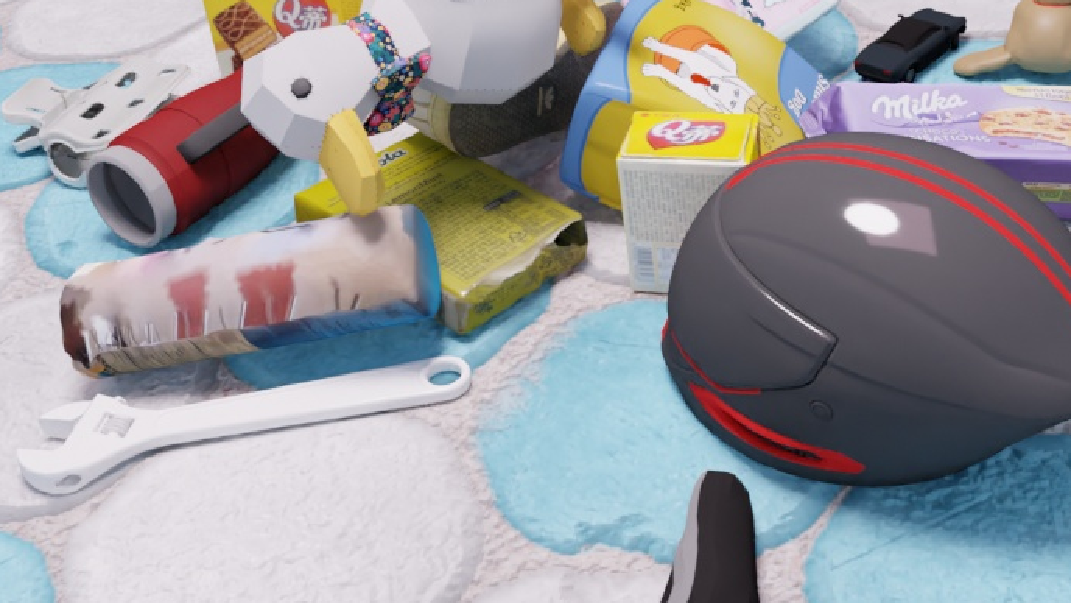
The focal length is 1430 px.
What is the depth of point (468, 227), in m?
0.954
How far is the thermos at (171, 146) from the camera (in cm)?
107.7
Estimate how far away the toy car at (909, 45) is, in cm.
111.6
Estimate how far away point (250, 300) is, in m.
0.847
